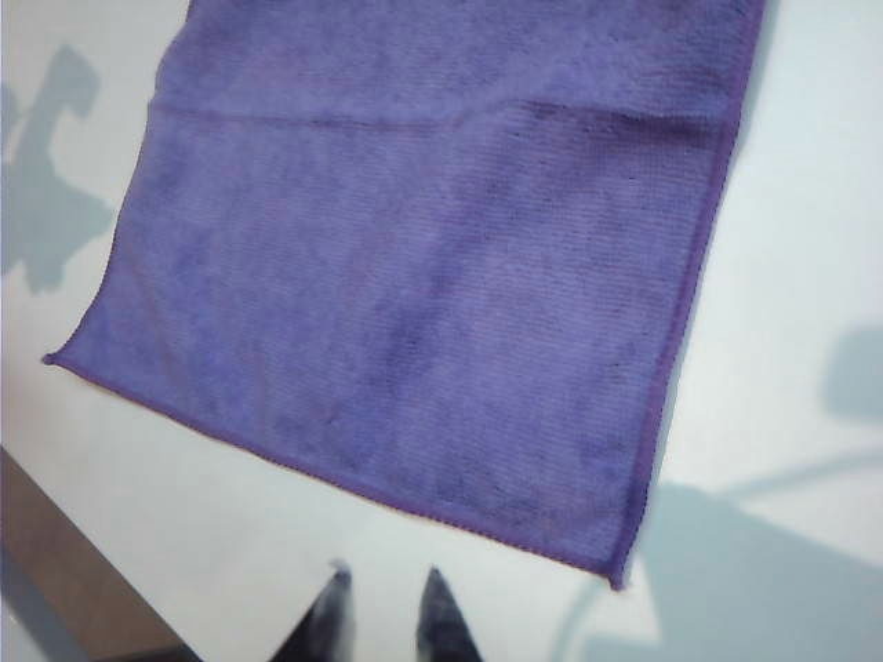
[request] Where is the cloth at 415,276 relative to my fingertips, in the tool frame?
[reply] Left by 0.8cm; down by 3.0cm; forward by 15.9cm.
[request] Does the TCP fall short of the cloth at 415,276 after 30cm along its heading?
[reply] No.
